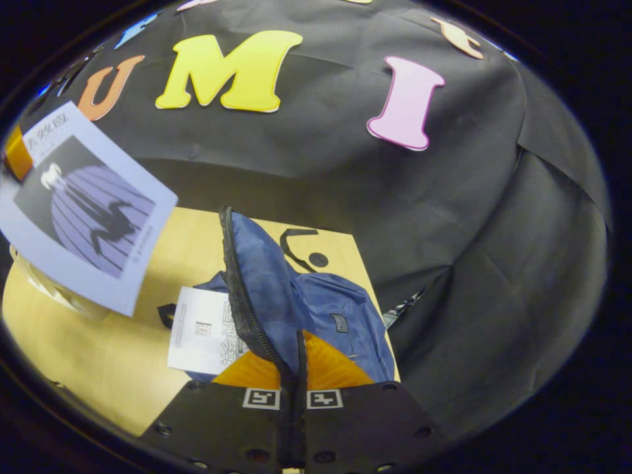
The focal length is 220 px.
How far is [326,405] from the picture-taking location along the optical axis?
0.06 meters

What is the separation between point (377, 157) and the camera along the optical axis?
52.2 centimetres

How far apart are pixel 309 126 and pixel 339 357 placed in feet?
1.73

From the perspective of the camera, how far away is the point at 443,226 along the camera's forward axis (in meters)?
0.66

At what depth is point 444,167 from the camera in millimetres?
523

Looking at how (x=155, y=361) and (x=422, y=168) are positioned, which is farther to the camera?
(x=422, y=168)

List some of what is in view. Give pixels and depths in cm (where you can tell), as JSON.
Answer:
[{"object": "black booth wall", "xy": [466, 263], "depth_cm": 68.2}, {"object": "black strap", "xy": [285, 245]}, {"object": "table", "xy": [91, 355]}]

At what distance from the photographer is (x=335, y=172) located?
1.820ft

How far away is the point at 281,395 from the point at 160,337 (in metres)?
0.37

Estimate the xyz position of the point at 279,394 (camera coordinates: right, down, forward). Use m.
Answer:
(-0.012, 0.068, 0.061)

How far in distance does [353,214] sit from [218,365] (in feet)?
1.91

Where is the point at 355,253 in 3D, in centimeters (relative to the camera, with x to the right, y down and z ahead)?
(12.5, 5.5, 67.9)

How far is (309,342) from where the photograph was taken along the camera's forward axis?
122 mm

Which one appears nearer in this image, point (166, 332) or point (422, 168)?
point (166, 332)

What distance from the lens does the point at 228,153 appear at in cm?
49.4

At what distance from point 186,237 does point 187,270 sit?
0.417ft

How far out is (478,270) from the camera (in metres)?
0.62

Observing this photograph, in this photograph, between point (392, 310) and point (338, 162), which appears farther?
point (392, 310)
